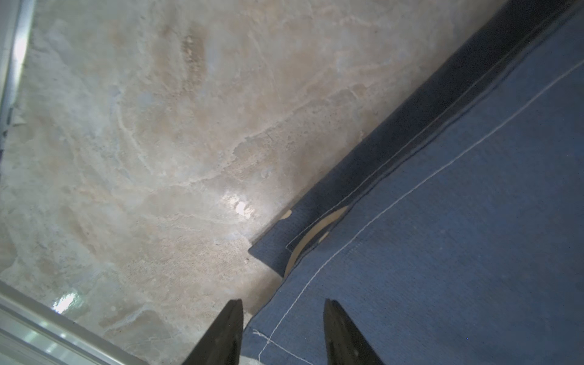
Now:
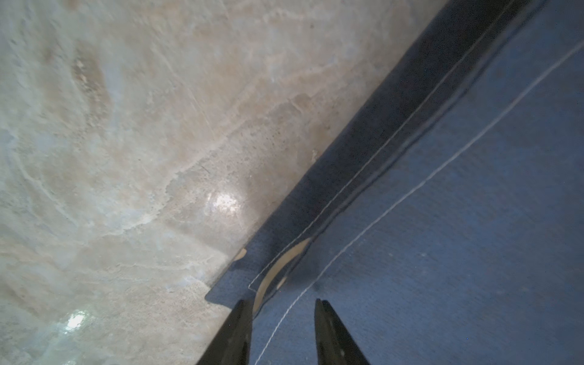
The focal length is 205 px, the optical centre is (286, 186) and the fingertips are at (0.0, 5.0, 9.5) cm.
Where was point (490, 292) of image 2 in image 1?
[496, 275]
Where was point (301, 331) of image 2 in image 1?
[326, 292]
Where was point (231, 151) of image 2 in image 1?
[294, 124]
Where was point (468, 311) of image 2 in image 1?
[475, 292]
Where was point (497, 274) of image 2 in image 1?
[503, 258]
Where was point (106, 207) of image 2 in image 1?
[180, 160]
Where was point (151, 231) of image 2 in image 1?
[213, 186]
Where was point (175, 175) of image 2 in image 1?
[244, 139]
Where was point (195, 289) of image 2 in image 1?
[238, 244]
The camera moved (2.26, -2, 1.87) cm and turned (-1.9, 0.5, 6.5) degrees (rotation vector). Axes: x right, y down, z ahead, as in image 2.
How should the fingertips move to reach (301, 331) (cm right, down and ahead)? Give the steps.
Same point in image 1: (326, 292)
Lens distortion: small
Corrected for the turn = (326, 292) rotated by (1.9, -0.5, -6.5) degrees = (335, 278)
Disparity in y = 278 - 331 = -53 px
Pixels from centre = 278 - 186 = 92 px
Depth = (focal length × move down - pixels from centre × move ahead) / disparity = (205 × (-2) - 92 × 1.87) / (-53) = (-410 - 172.04) / (-53) = -582.04 / (-53) = 11.0 cm
Right of the camera ≈ 0.8 cm
Down from the camera ≈ 7.3 cm
From the fingertips = (right, down, depth) - fingertips = (0.8, 7.3, 11.0) - (0.0, 5.0, 9.5) = (0.8, 2.3, 1.5) cm
Between the fingers? no
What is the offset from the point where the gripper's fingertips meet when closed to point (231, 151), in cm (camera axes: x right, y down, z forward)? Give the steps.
Same point in image 1: (294, 124)
Lens distortion: small
Corrected for the turn = (294, 124) rotated by (1.9, -0.5, -6.5) degrees = (285, 116)
Disparity in x = 285 - 231 = 54 px
Pixels from centre = 285 - 286 = -1 px
Depth = (focal length × move right - pixels from centre × move ahead) / disparity = (205 × 2.26 - (-1) × 1.87) / 54 = (463.3 - (-1.87)) / 54 = 465.17 / 54 = 8.6 cm
Right of the camera = (x - centre x) × depth / focal length = (231 - 286) × 8.6 / 205 = -2.3 cm
Down from the camera = (y - centre y) × depth / focal length = (151 - 186) × 8.6 / 205 = -1.5 cm
From the fingertips = (right, down, depth) - fingertips = (-2.3, -1.5, 8.6) - (0.0, 5.0, 9.5) = (-2.3, -6.5, -0.9) cm
Between the fingers? no
